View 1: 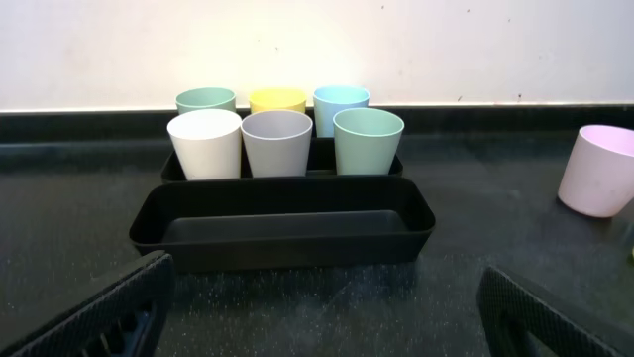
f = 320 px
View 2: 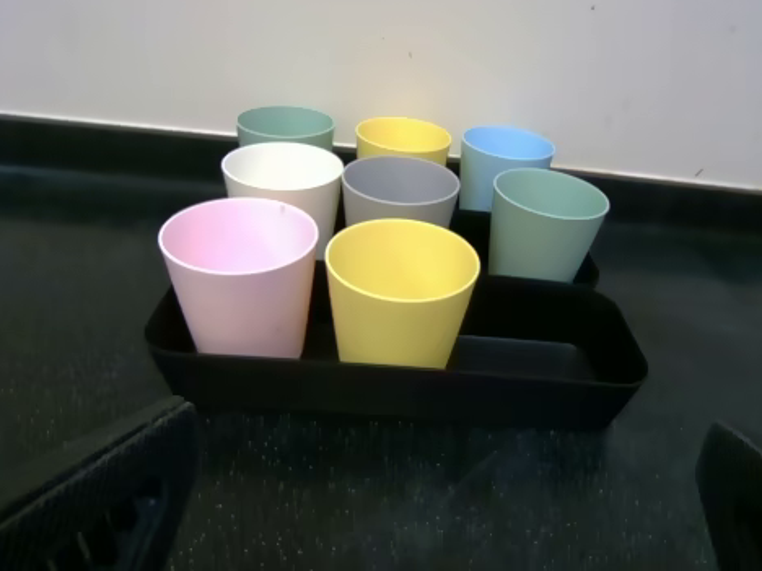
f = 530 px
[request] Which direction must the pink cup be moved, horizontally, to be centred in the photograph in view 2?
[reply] right
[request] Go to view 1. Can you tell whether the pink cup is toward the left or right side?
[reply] right
